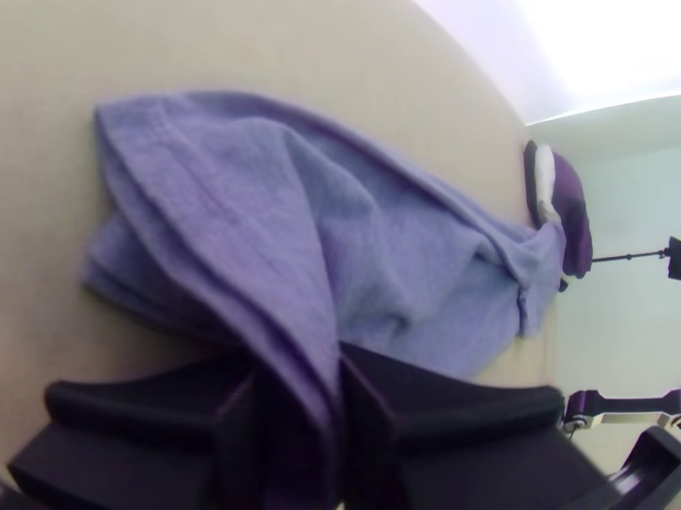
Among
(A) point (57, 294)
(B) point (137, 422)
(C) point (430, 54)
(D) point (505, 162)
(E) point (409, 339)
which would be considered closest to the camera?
(B) point (137, 422)

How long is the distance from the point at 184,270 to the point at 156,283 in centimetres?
1.2

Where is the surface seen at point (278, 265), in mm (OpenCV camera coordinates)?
(-17, 3, 90)

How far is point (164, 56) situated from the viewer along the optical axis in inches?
3.70

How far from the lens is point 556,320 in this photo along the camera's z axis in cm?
74.7

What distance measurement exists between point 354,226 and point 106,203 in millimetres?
90

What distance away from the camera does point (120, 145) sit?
0.251 feet

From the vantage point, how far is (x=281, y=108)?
0.12 meters

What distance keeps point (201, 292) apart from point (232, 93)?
3.01 inches

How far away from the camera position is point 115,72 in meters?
0.08

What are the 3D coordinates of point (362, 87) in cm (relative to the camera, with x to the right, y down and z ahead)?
(1.6, -10.3, 18.1)

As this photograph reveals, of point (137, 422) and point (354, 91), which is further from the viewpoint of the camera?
point (354, 91)

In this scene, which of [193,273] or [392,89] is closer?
[193,273]

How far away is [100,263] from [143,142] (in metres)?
0.04

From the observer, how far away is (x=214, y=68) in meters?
0.11

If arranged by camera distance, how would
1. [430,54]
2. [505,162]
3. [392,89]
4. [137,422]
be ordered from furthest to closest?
[505,162]
[430,54]
[392,89]
[137,422]

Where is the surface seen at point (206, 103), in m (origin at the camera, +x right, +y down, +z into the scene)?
(-0.046, -0.054, 0.100)

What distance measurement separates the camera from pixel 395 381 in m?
0.06

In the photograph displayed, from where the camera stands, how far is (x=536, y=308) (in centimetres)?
34.2

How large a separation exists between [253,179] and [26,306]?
0.08 metres

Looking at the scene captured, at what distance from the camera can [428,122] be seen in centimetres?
24.2

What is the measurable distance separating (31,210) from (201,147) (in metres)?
0.06

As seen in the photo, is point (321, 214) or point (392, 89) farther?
point (392, 89)
